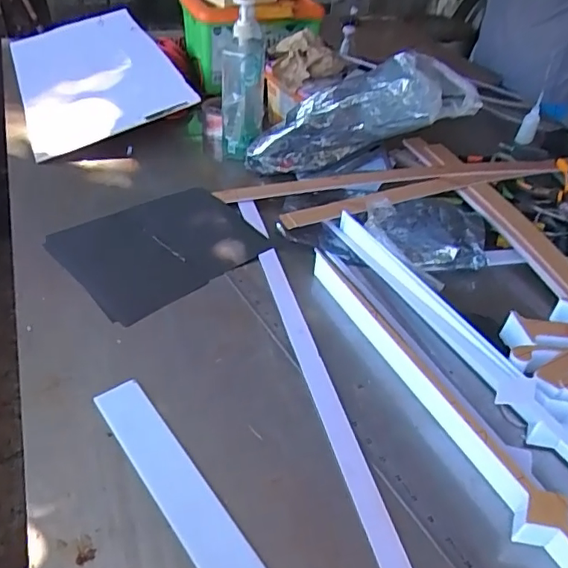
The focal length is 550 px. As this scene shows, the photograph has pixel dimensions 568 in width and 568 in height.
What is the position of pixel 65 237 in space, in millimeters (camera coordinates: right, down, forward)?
(-359, -76, 902)

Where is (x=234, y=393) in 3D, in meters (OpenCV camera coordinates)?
(-0.059, 0.130, 0.654)

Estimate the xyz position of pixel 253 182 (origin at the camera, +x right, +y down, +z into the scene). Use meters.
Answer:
(-0.058, -0.188, 1.026)

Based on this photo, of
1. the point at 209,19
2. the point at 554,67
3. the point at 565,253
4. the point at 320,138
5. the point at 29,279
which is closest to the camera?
the point at 29,279

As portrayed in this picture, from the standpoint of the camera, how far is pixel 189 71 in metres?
1.371

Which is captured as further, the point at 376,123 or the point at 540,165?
the point at 540,165

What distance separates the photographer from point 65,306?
75.6 centimetres

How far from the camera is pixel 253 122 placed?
112.3 centimetres

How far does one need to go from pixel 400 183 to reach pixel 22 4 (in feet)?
6.886

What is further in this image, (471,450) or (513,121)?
(513,121)

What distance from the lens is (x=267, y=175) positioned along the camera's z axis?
103.5 cm

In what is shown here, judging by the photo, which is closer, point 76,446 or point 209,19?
point 76,446

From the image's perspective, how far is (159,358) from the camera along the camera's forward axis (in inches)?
26.94

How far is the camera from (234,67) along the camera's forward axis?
100.2cm

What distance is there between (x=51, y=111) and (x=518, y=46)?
1.216m

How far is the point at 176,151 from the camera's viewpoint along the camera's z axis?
3.782 feet

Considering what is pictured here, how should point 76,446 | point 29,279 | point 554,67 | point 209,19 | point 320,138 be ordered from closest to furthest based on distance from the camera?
1. point 76,446
2. point 29,279
3. point 320,138
4. point 209,19
5. point 554,67

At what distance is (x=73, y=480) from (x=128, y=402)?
0.341 feet

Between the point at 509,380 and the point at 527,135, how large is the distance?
76.9 cm

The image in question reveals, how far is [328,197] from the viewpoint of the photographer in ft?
3.218

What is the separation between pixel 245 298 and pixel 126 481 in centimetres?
28.4

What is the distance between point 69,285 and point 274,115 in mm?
625

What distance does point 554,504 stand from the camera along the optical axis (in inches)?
20.71
